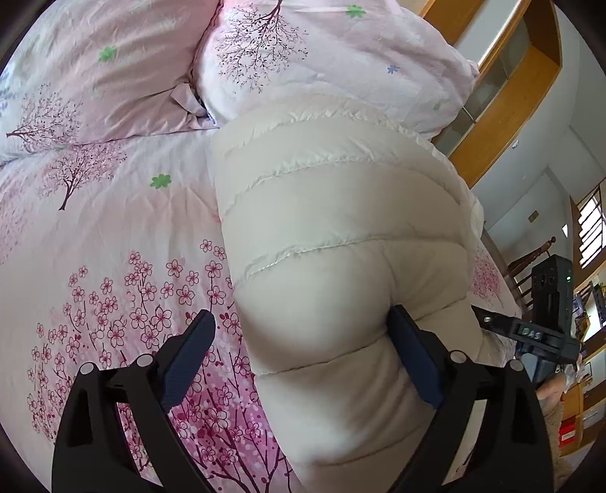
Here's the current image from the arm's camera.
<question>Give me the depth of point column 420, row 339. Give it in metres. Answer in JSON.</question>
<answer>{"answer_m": 0.080}</answer>
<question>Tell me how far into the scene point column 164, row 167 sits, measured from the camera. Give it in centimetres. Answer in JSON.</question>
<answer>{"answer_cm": 18.9}</answer>
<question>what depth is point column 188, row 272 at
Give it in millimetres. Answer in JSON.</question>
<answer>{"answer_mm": 164}</answer>
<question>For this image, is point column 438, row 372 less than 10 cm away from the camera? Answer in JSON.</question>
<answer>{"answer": true}</answer>
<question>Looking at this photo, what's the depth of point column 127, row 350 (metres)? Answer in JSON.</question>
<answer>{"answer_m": 0.111}</answer>
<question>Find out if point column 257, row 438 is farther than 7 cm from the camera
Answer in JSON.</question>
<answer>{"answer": true}</answer>
